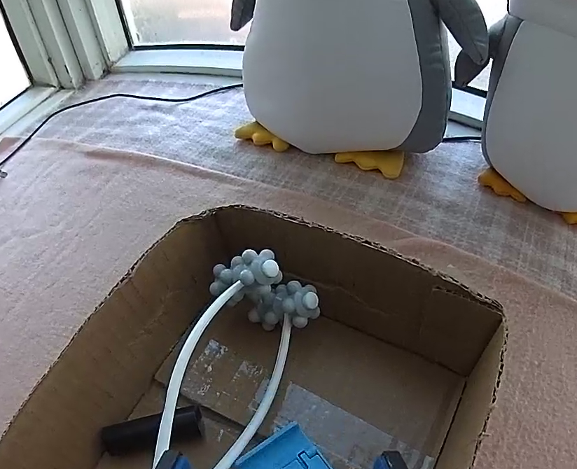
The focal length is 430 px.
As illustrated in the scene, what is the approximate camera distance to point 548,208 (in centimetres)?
30.1

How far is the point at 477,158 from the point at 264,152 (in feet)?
0.612

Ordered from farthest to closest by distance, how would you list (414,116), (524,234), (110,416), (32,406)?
(414,116) > (524,234) > (110,416) > (32,406)

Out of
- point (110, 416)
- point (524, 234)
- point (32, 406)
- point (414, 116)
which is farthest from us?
point (414, 116)

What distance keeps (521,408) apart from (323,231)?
142 mm

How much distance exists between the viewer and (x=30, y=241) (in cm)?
32.7

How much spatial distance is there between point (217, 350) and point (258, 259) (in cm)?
6.3

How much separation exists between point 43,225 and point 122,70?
32.2 cm

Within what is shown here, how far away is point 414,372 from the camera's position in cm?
21.0

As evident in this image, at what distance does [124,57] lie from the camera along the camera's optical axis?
0.574 metres

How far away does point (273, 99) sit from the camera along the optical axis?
347 mm

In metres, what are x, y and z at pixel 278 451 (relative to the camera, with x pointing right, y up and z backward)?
(-0.005, -0.099, -0.180)

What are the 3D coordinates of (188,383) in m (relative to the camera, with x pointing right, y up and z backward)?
(-0.053, -0.077, -0.214)

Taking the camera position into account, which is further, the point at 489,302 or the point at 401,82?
the point at 401,82

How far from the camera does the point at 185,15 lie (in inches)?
20.07

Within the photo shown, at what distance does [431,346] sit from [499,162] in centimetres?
18.1

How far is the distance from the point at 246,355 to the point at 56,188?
0.278 metres

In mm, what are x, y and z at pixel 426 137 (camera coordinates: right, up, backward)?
(108, 82, -330)

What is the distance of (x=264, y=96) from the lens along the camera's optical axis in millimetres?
352

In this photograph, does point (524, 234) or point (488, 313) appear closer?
point (488, 313)

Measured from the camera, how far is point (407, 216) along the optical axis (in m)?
0.306

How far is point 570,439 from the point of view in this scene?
17.9cm

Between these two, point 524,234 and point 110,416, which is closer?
point 110,416
